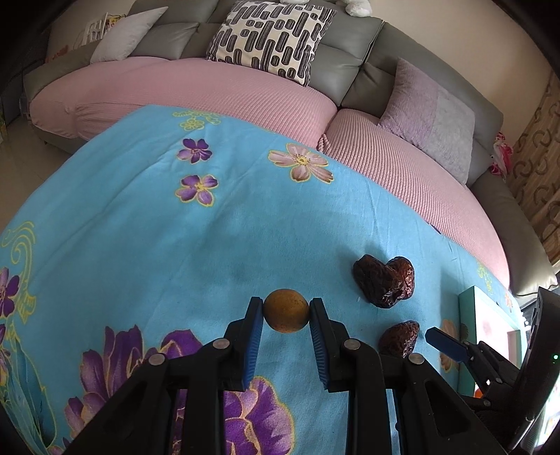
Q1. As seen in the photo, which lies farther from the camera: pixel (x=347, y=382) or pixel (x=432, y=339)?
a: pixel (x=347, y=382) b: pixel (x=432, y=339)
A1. b

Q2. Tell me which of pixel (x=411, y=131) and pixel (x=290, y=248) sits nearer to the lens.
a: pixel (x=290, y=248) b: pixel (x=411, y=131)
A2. a

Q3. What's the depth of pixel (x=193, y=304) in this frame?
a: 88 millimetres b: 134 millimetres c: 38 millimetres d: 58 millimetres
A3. b

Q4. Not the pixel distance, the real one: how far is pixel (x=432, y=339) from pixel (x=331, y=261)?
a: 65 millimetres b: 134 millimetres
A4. b

